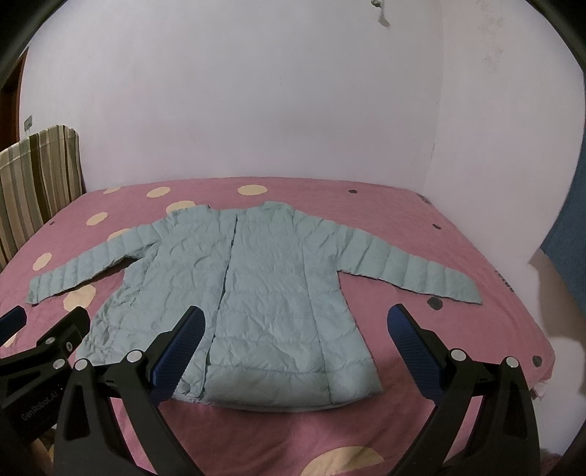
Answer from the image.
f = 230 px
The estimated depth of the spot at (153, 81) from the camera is 25.2 in.
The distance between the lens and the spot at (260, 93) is 29.2 in.
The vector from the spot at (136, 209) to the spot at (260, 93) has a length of 25.7 in.
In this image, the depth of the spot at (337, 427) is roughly 8.3 in.
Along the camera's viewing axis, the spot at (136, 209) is 26.3 in out.
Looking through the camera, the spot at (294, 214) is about 24.6 in away.
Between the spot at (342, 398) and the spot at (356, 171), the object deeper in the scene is the spot at (356, 171).
